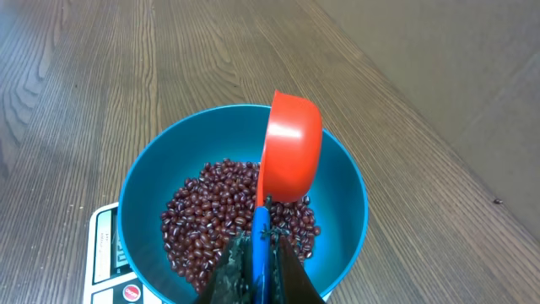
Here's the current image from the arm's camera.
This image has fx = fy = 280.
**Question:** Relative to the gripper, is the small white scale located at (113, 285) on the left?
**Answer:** Yes

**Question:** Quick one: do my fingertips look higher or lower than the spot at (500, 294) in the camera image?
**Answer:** Higher

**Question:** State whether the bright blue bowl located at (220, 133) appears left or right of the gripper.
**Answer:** Left

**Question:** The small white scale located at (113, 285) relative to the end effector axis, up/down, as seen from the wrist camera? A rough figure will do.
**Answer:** Down: 5 in

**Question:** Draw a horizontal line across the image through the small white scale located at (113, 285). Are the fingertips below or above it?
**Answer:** Above

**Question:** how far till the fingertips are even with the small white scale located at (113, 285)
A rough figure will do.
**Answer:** Approximately 3 in

